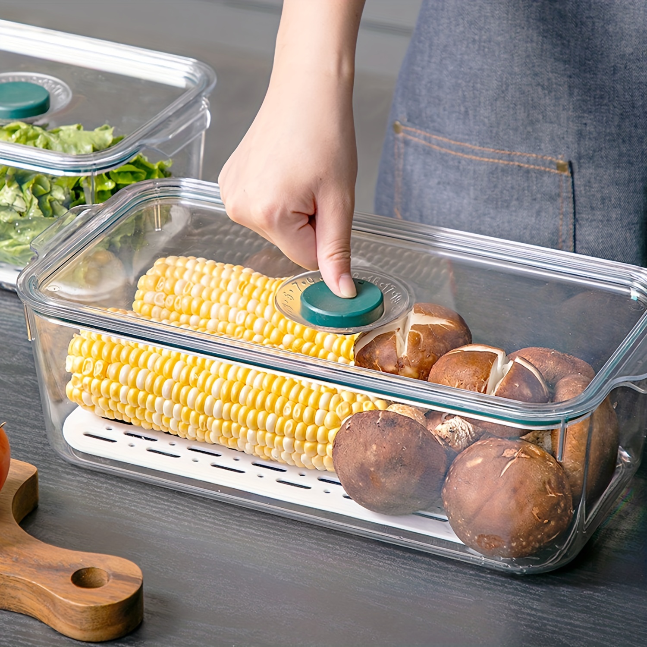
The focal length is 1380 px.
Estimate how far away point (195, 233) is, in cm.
75.7
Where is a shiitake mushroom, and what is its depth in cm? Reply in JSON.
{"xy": [507, 498], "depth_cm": 60.5}
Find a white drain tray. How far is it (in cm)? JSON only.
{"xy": [234, 472], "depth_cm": 67.8}
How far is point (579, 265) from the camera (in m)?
0.732
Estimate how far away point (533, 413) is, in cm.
60.4
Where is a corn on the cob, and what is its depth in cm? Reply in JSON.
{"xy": [211, 398], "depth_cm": 66.4}
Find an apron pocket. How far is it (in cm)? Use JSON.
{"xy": [482, 190], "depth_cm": 93.9}
